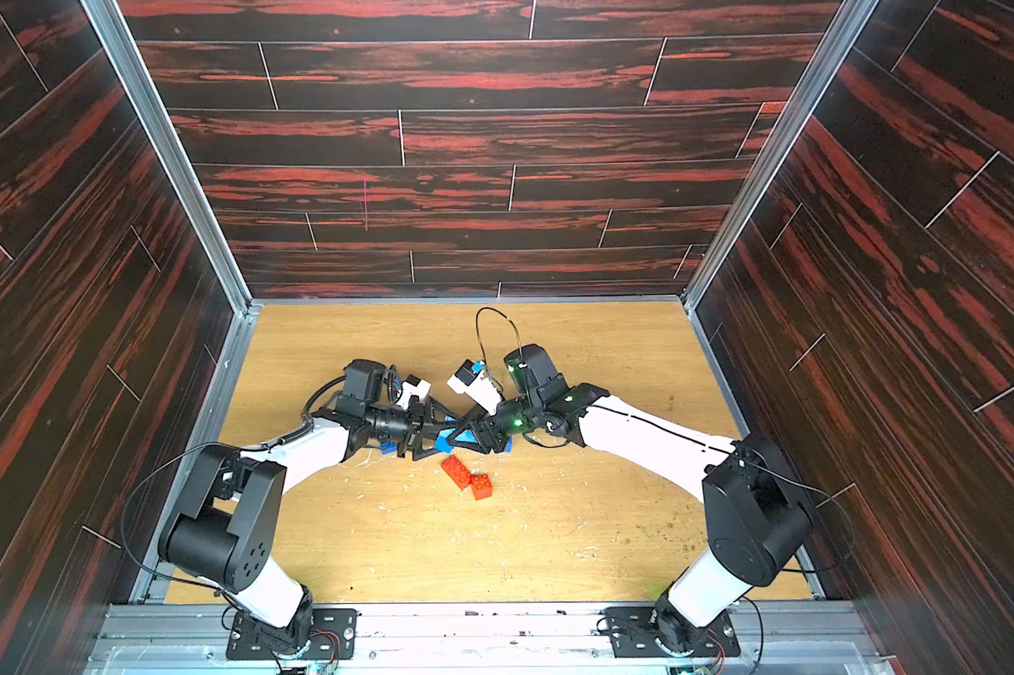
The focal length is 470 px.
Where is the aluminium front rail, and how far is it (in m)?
(398, 644), 0.752 m
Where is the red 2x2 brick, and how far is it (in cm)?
(482, 487), 87.3 cm
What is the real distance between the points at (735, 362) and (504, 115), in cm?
76.2
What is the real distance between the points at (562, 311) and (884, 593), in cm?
77.2
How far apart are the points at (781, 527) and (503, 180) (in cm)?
75.9
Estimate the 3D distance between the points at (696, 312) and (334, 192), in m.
0.977
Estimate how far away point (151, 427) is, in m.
0.896
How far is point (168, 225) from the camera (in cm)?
95.0
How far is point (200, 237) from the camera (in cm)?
106.1
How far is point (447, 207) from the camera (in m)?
1.024
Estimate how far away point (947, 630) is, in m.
0.631
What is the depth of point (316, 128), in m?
0.895
